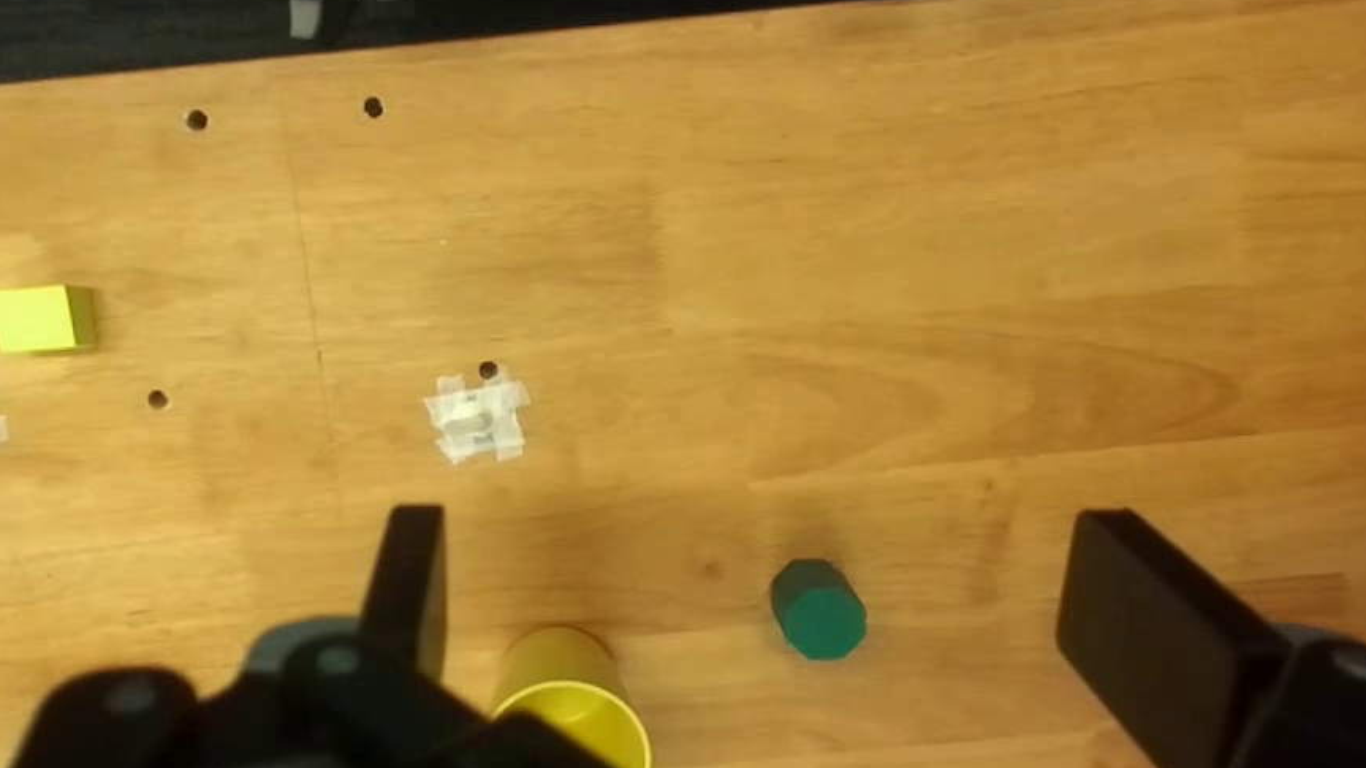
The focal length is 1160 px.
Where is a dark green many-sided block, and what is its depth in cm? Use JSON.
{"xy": [819, 615], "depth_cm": 54.7}
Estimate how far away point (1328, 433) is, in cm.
56.6
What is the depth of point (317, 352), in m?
0.553
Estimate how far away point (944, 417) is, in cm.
56.3
